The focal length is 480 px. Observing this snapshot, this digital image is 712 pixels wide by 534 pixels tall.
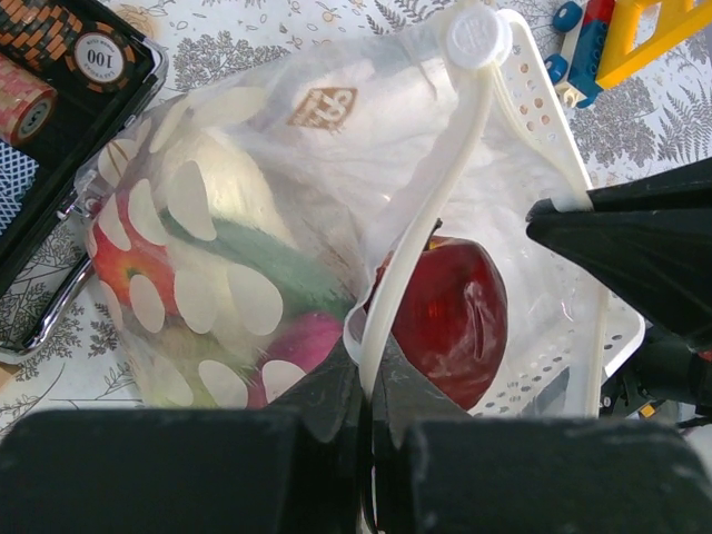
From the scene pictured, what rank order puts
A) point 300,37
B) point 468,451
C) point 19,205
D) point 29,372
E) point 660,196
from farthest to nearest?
point 300,37, point 29,372, point 19,205, point 660,196, point 468,451

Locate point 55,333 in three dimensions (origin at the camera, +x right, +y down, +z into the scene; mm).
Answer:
(-183, 40, 296)

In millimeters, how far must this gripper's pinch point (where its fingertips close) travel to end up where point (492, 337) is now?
69

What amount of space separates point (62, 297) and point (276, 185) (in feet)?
0.613

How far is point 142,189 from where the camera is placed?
20.4 cm

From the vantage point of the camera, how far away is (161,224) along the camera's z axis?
198 mm

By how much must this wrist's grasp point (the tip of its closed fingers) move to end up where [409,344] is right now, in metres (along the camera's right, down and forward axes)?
(0.016, 0.009, 0.030)

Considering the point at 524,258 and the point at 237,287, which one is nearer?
the point at 237,287

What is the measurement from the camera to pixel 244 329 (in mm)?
189

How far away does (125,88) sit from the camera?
28.7cm

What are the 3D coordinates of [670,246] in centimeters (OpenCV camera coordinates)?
(11.5, -0.8, 17.0)

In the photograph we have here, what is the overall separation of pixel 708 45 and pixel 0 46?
77.3 centimetres

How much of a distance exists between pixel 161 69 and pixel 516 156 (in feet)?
0.730

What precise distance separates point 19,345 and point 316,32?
298 millimetres

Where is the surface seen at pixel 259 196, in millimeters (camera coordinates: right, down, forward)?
(-36, -26, 182)

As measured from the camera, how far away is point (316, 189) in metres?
0.184

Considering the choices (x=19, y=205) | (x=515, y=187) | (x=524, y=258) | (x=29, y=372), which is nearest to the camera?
(x=515, y=187)

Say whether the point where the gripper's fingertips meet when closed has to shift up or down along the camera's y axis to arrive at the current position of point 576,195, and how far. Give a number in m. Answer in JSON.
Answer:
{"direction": "up", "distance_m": 0.049}

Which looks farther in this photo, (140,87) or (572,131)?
(572,131)

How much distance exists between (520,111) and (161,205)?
0.491 feet

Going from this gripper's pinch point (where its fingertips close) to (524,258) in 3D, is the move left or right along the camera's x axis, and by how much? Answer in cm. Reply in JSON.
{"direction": "right", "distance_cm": 8.0}

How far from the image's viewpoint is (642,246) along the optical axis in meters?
0.177

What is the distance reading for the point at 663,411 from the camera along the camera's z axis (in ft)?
1.741

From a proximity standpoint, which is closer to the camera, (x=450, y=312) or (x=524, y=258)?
(x=450, y=312)

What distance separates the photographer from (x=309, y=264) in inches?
7.04

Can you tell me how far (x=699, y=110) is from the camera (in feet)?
1.938

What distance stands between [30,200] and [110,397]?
127 mm
